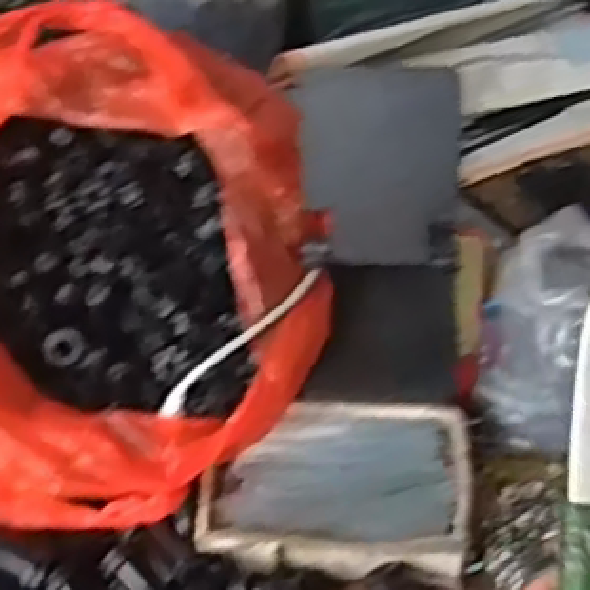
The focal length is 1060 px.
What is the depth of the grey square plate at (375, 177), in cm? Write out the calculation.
Edges: (375, 65), (375, 264)
True size ≈ 9.9 cm
Size in the image = 264 - 65 = 199 px
Depth = focal length · true size / size in the image = 1060 · 9.9 / 199 = 52.7 cm
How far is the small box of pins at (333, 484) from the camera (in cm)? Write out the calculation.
Edges: (200, 477), (472, 503)
True size ≈ 13.4 cm
Size in the image = √((472 - 200)² + (503 - 477)²) = 273 px
Depth = focal length · true size / size in the image = 1060 · 13.4 / 273 = 52.0 cm
